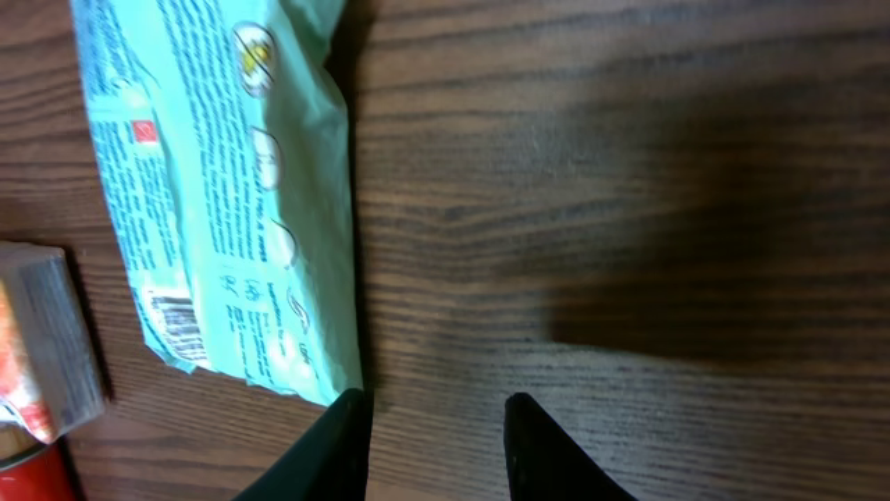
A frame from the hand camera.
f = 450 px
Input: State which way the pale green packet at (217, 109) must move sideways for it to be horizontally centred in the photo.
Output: Right.
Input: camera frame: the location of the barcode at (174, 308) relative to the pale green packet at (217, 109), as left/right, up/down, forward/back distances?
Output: Left 1.1 in, down 1.9 in and forward 1.2 in.
